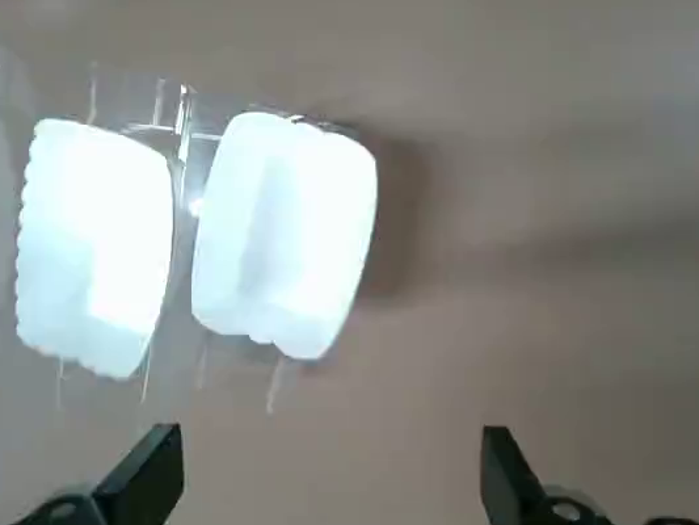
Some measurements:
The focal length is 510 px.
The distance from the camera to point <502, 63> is 389 mm.
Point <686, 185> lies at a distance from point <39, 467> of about 706 mm.
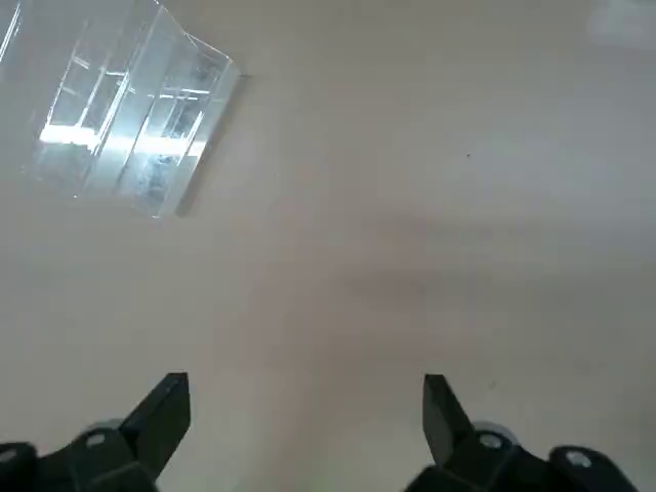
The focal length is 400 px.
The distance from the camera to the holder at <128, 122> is 578 mm.
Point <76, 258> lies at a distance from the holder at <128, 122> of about 226 mm.
